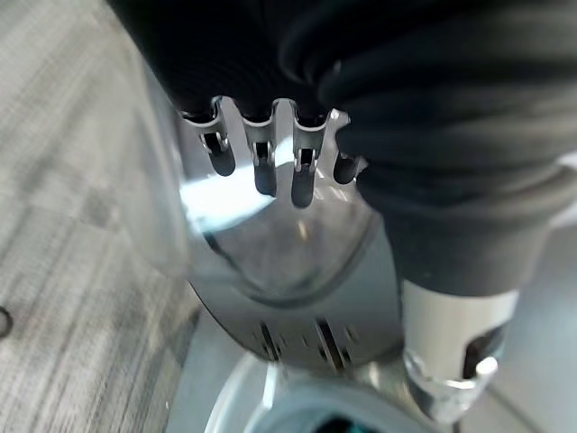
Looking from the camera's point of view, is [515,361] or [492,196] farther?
[515,361]

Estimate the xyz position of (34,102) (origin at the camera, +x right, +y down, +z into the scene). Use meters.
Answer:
(-0.468, -0.235, 0.504)

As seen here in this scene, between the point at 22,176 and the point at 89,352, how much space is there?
12.53 inches

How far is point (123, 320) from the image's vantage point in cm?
49.8

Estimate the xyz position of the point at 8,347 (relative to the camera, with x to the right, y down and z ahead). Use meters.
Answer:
(-0.433, 0.173, 0.421)

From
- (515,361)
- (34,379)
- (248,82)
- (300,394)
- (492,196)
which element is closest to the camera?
(492,196)

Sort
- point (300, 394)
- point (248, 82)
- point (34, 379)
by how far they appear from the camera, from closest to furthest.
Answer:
point (248, 82) → point (300, 394) → point (34, 379)

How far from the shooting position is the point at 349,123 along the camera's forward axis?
0.065m

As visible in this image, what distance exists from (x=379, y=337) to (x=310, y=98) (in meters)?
0.157

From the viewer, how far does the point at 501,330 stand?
0.229 ft

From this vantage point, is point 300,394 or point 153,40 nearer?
point 153,40

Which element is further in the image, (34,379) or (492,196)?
(34,379)

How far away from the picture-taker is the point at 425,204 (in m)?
0.057

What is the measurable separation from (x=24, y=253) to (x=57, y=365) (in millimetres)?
188

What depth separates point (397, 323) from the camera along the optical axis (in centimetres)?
17.3

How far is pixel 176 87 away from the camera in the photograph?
0.268ft

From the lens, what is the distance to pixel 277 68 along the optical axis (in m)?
0.071

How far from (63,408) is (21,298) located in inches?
7.21

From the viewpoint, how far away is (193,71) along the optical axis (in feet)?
0.247

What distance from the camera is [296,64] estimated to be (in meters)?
0.062

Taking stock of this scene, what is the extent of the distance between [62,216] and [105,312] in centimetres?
18.3

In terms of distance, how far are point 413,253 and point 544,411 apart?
0.527 ft

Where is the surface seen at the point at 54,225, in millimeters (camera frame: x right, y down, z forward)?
(-410, -12, 483)
